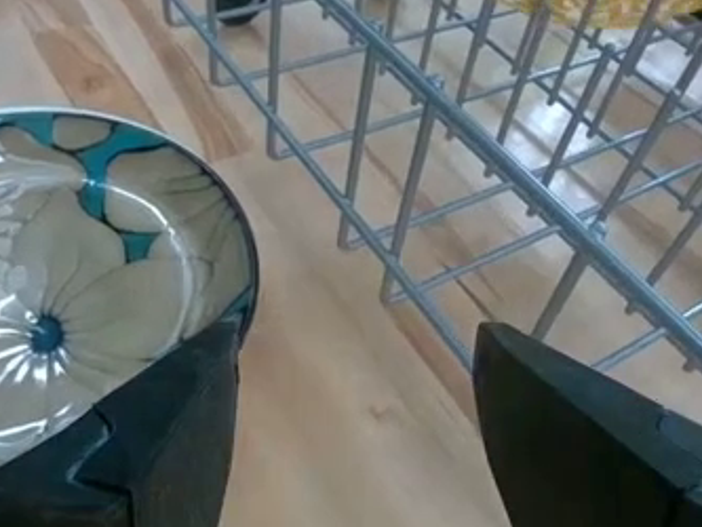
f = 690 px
**Question:** Determine whether pixel (x=279, y=275) or pixel (x=60, y=350) is closer to the camera.
**Answer:** Comparing pixel (x=279, y=275) and pixel (x=60, y=350), the smaller distance from the camera belongs to pixel (x=60, y=350).

**Question:** Which has the larger distance to the camera, pixel (x=150, y=83) or pixel (x=178, y=245)?
**Answer:** Depth comparison of pixel (x=150, y=83) and pixel (x=178, y=245): the farther is pixel (x=150, y=83).

**Question:** From the camera, how far is pixel (x=64, y=226) (millimetres)?
**Answer:** From the lens, pixel (x=64, y=226) is about 324mm away.

**Question:** the camera and pixel (x=361, y=294) less than 200mm apart? Return a boolean.
**Answer:** false

**Question:** If you measured straight from pixel (x=279, y=275) to pixel (x=150, y=83) with a ruler, what would you get (millimetres)?
**Answer:** Measured in 3D, the distance from pixel (x=279, y=275) to pixel (x=150, y=83) is 173mm.

**Question:** Compute the norm of the vector from pixel (x=361, y=294) to pixel (x=178, y=245). Measure in millimetres.
**Answer:** As the crow flies, pixel (x=361, y=294) to pixel (x=178, y=245) is 93mm.

**Question:** Estimate the distance that separates pixel (x=60, y=350) and pixel (x=64, y=226). Measure in millimetres.
**Answer:** Straight-line distance, pixel (x=60, y=350) to pixel (x=64, y=226): 70mm.

**Question:** Range to pixel (x=593, y=167) (millimetres)?
**Answer:** Pixel (x=593, y=167) sits 426mm from the camera.

